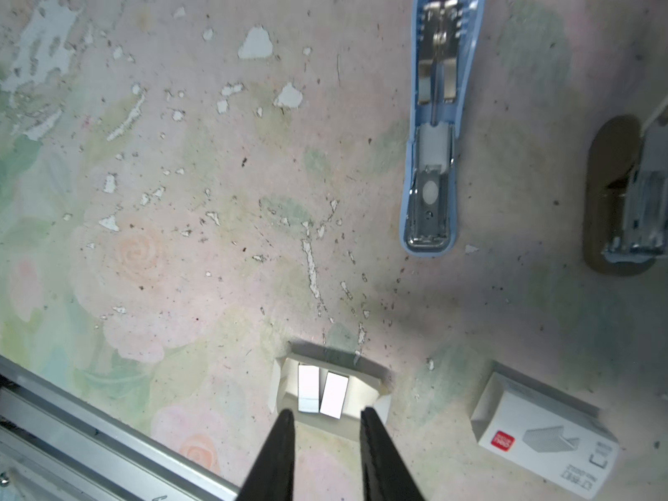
- From where the camera is, is pixel column 438, row 42 the more distant one compared to pixel column 278, row 291? Answer yes or no.
- No.
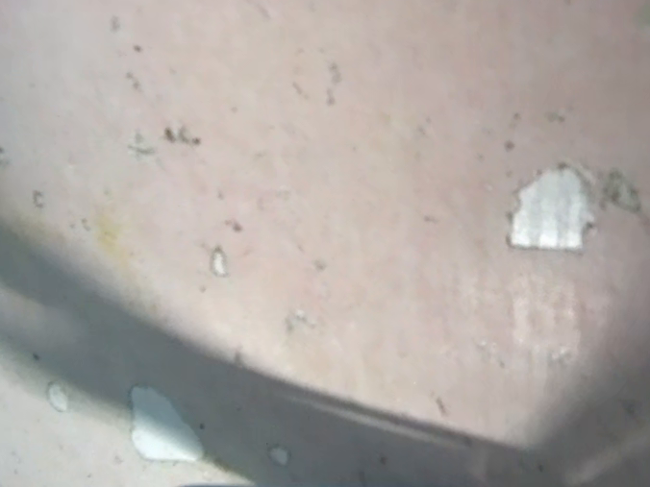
- From where the camera is, is pixel column 246, row 353 the more distant one compared to pixel column 615, row 354? Answer yes or no.
- Yes.
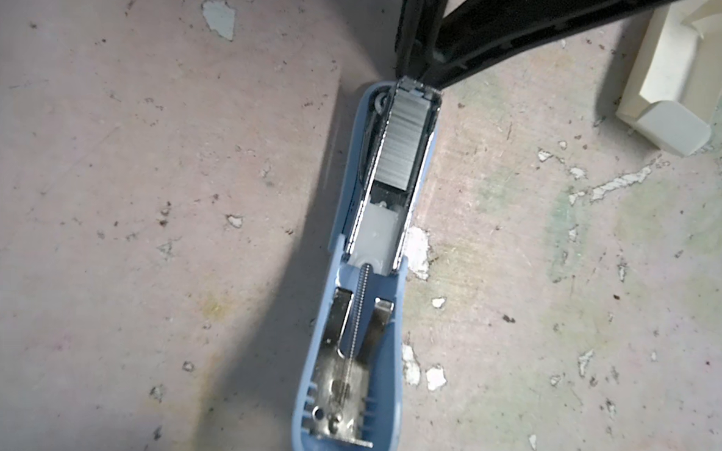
- From where the camera is, is pixel column 96, row 198 the more distant one compared to pixel column 408, row 347? Answer yes or no.
- No.
